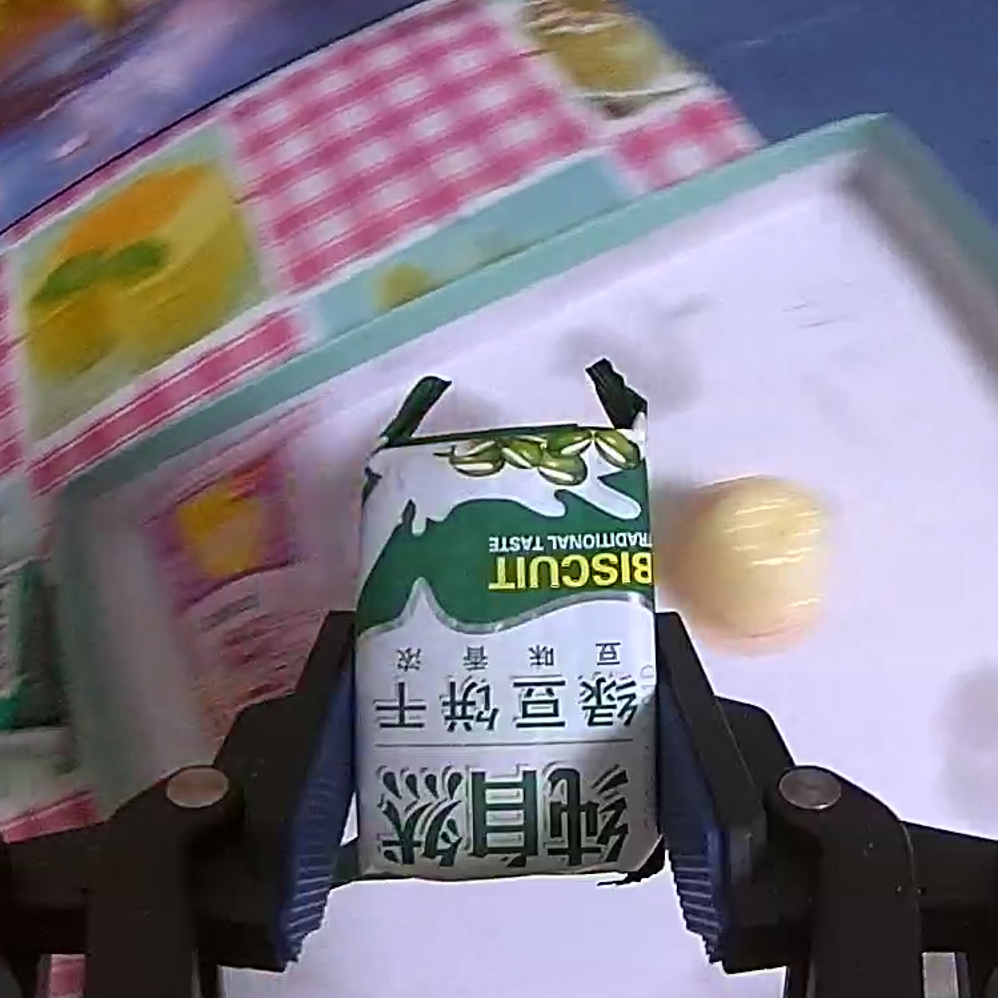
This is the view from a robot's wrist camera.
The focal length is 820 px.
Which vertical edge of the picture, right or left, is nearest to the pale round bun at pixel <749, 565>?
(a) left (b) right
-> (b) right
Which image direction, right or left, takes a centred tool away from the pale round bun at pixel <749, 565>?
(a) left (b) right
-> (a) left
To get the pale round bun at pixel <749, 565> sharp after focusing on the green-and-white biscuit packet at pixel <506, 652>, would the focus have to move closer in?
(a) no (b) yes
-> (a) no
